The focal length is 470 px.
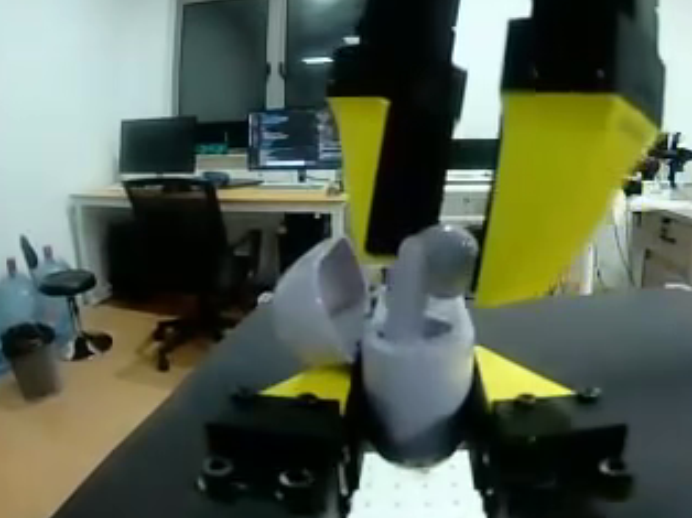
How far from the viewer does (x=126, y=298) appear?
284.5cm

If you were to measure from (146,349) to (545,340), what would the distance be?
2098 millimetres

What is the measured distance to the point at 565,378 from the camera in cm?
42.8

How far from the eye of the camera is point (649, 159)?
4.972 ft

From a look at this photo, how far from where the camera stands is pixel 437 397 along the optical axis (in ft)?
0.282

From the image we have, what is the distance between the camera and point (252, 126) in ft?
8.091

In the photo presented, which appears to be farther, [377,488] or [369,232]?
[377,488]

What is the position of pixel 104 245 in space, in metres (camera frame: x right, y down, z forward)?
(-1.583, -0.024, 2.751)

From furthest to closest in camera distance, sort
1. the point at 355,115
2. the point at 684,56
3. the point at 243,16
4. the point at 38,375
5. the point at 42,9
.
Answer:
1. the point at 243,16
2. the point at 684,56
3. the point at 42,9
4. the point at 38,375
5. the point at 355,115

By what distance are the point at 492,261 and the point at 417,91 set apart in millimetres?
40

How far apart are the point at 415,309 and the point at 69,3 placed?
118.01 inches

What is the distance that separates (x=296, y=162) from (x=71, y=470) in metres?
1.878

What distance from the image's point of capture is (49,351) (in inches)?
64.44

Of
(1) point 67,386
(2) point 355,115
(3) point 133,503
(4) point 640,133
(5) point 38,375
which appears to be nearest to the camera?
(4) point 640,133

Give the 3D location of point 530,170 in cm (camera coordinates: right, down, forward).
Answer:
(2.8, -1.3, 6.7)

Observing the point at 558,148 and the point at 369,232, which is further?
the point at 369,232

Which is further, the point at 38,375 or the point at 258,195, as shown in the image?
the point at 258,195

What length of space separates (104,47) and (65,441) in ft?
7.688

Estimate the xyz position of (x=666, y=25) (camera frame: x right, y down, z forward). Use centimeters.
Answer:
(194.6, -137.4, 206.2)

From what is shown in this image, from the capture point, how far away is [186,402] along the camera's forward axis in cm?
42.9

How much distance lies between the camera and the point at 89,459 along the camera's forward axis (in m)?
1.304

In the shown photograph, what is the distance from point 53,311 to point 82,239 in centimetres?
70.4

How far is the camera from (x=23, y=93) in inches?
75.55
